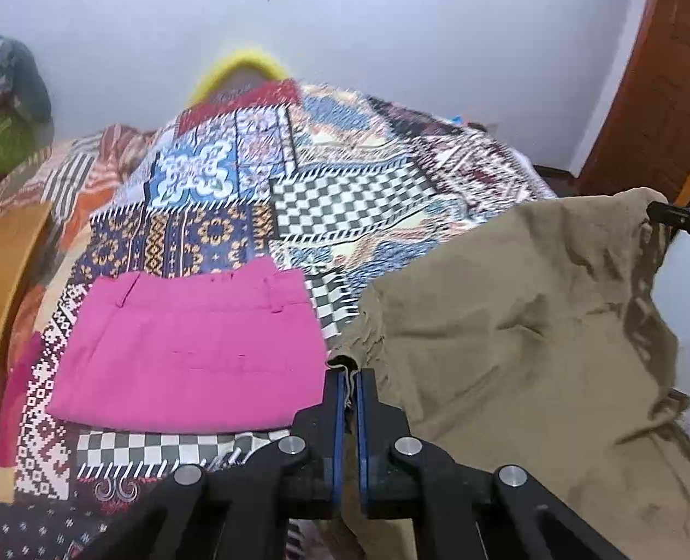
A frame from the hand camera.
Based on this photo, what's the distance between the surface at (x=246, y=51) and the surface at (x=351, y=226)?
1105 millimeters
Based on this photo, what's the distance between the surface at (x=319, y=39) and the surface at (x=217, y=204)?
1113 millimeters
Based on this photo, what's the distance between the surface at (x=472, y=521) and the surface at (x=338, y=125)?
549 millimeters
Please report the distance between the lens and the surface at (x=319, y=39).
1090 millimeters
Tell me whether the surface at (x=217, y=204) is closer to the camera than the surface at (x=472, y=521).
No
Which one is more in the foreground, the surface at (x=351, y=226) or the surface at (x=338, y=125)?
The surface at (x=351, y=226)
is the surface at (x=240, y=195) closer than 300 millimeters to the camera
No
